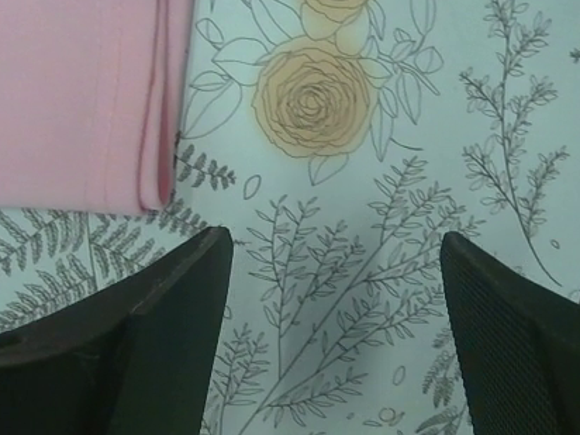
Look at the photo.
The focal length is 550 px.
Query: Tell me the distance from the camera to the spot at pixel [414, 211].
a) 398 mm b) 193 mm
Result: b)
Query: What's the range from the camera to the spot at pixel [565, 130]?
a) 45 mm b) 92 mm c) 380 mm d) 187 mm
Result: d)
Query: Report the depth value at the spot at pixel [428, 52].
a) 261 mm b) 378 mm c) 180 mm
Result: c)
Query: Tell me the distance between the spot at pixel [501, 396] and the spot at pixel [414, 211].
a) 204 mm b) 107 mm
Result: b)
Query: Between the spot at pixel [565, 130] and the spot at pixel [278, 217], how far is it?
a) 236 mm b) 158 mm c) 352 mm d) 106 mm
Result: d)
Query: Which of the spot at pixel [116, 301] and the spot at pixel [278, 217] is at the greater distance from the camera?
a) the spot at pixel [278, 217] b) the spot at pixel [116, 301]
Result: a)
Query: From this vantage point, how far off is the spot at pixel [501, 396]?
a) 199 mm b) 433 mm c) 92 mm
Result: c)
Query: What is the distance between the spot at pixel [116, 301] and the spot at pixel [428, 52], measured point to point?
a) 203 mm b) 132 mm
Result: b)
